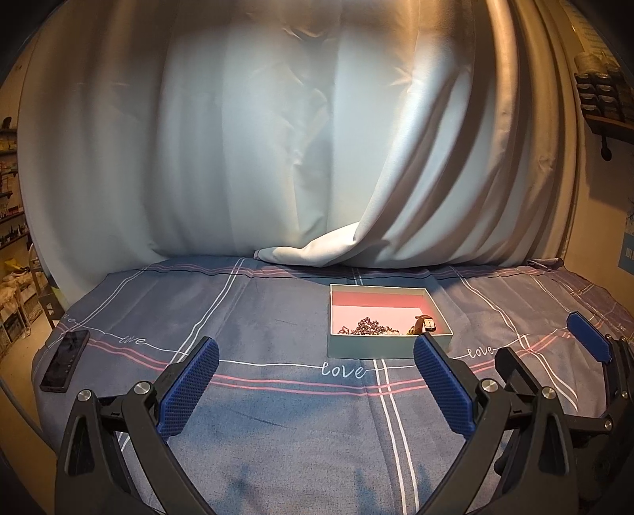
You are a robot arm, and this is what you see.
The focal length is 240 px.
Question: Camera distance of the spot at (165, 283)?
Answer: I'd estimate 53.6 centimeters.

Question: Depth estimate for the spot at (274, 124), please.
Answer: It's 45.1 centimeters away.

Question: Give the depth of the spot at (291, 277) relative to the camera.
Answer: Roughly 59.3 centimeters.

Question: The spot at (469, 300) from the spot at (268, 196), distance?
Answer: I get 53.9 centimeters.

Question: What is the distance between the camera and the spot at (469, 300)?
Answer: I'd say 48.9 centimeters.

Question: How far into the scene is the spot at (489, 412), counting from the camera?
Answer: It's about 4.8 centimeters away.

